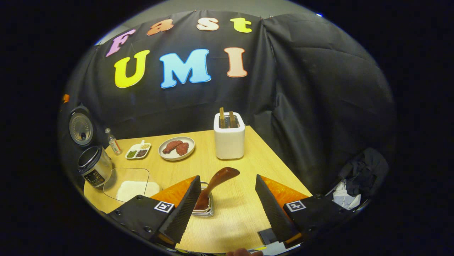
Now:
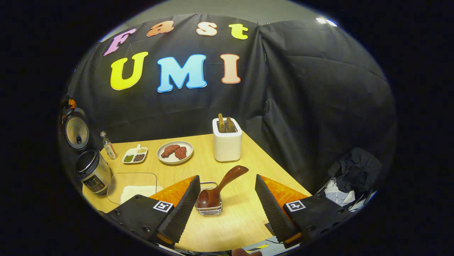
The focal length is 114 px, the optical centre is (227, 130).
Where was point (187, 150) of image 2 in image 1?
[189, 146]
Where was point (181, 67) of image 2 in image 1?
[184, 62]
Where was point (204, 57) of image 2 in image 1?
[207, 51]
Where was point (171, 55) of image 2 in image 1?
[173, 51]
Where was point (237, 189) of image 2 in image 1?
[236, 189]
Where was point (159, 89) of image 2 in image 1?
[162, 85]
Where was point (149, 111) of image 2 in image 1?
[153, 108]
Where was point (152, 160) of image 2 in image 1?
[153, 156]
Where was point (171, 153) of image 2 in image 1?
[173, 149]
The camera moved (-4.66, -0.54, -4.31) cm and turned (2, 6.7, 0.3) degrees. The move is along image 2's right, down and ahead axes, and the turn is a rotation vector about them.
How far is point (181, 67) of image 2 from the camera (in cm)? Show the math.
Same point in image 1: (184, 62)
Lens distortion: too large to triangulate
Estimated depth ≈ 62.2 cm
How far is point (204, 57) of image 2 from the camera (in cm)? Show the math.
Same point in image 1: (207, 51)
Lens distortion: too large to triangulate
Estimated depth ≈ 65.8 cm
